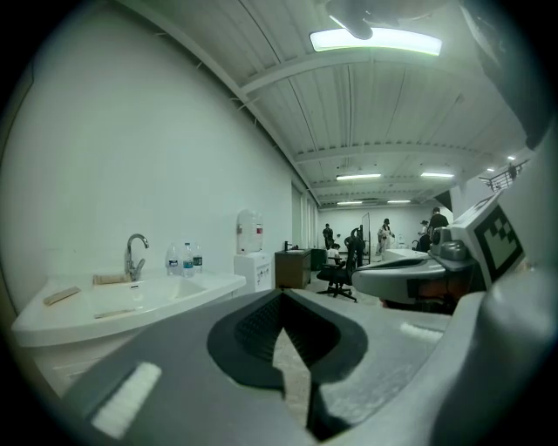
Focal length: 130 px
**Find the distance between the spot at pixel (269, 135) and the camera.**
Looks like 2.22 m.

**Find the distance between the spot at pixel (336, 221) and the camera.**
Looks like 4.86 m.

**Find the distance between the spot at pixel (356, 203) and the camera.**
Looks like 4.61 m.

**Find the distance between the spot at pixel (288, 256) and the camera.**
Looks like 2.08 m.

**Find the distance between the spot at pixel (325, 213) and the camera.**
Looks like 4.97 m.

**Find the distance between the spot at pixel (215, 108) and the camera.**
Looks like 1.07 m.

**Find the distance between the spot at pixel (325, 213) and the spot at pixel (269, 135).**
Just about 3.62 m.

